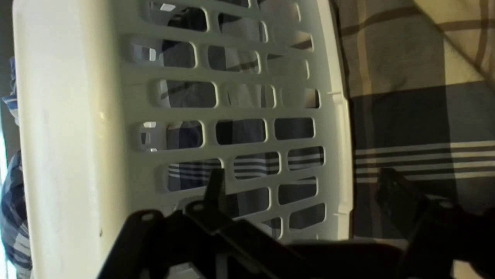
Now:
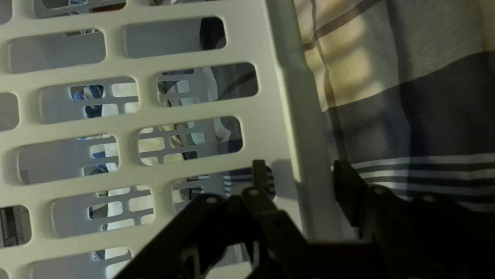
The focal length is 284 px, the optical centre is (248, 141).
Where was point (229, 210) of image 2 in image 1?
on the gripper
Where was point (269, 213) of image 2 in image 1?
on the gripper
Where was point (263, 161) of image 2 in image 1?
moved
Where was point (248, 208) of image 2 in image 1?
on the gripper
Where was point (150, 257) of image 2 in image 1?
on the gripper
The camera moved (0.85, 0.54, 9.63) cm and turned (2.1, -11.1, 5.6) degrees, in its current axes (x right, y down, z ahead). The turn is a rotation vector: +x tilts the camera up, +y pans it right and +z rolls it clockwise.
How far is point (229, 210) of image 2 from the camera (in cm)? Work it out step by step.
Match in image 1: it moves with the camera, so can't triangulate
Depth by eye ≈ 12.0 cm
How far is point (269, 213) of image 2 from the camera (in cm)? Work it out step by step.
Match in image 1: it moves with the camera, so can't triangulate
Depth by eye ≈ 10.3 cm
